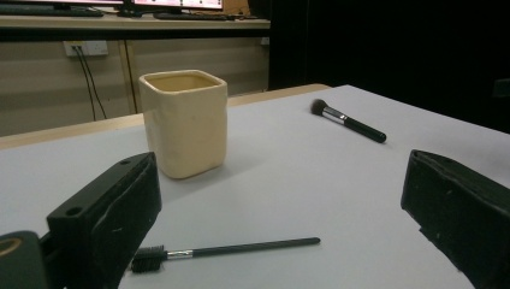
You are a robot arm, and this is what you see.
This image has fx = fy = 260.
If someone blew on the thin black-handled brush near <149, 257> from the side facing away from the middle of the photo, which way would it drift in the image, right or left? Right
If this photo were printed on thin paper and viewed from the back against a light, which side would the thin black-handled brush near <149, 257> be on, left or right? Right
